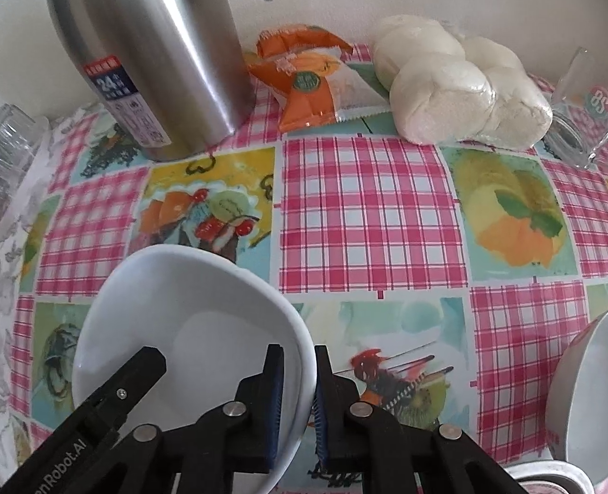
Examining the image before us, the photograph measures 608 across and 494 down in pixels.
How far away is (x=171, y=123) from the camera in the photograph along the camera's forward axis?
0.635ft

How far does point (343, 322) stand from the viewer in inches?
6.48

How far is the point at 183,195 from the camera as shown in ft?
0.695

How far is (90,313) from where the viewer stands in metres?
0.107

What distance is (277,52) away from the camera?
0.733 ft

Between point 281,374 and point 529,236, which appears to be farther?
point 529,236

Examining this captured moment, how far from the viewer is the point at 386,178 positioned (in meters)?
0.198

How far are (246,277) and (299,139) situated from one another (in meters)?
0.150

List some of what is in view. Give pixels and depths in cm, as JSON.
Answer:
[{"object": "white bowl", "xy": [192, 349], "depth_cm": 14.7}]

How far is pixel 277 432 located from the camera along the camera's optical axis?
0.072m

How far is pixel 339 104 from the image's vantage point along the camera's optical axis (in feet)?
0.668

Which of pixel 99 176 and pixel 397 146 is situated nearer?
pixel 397 146

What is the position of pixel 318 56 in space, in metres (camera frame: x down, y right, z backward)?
(-0.161, 0.013, -0.206)

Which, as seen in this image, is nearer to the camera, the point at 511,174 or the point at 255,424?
the point at 255,424

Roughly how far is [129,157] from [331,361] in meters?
0.260

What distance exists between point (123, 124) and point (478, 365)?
310 millimetres

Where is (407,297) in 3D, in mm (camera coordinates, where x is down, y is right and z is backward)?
(30, 63, -167)

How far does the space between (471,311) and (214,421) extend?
0.530 ft
